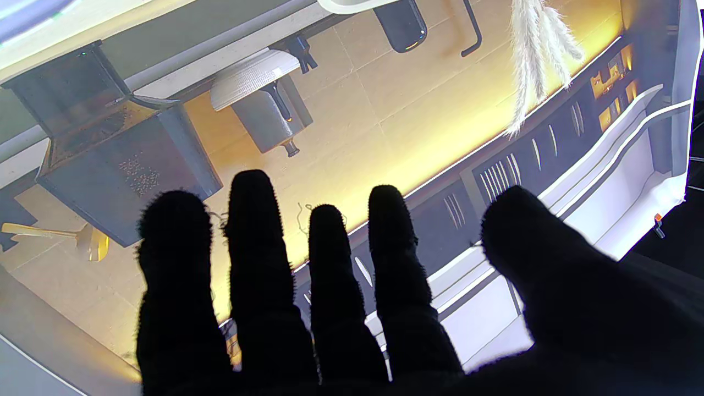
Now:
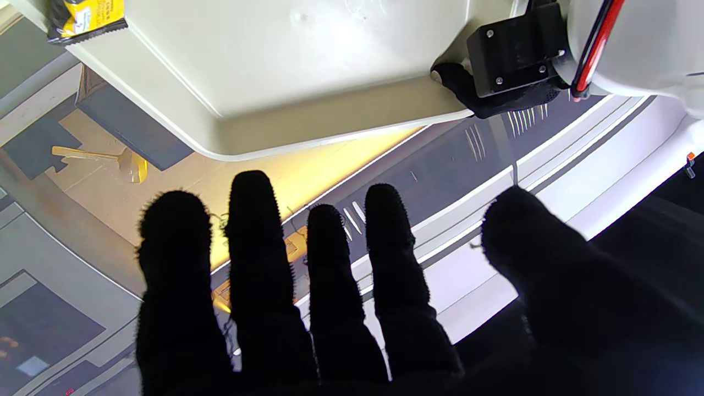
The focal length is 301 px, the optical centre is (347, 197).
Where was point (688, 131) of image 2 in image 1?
[652, 194]
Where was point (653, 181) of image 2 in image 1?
[627, 242]
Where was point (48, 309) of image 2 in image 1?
out of view
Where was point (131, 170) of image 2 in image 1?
[90, 247]
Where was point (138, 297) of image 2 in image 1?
[82, 392]
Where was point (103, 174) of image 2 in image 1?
[57, 253]
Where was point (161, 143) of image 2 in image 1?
[127, 218]
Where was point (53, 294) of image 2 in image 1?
out of view
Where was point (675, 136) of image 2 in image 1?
[640, 199]
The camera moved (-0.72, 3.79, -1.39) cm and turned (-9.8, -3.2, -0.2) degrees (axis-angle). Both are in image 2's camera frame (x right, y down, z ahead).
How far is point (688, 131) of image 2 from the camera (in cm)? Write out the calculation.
In image 1: (652, 194)
Lens distortion: too large to triangulate
Depth by eye: about 90.3 cm
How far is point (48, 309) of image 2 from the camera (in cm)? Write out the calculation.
In image 1: out of view, so can't triangulate
Depth by eye: about 49.7 cm
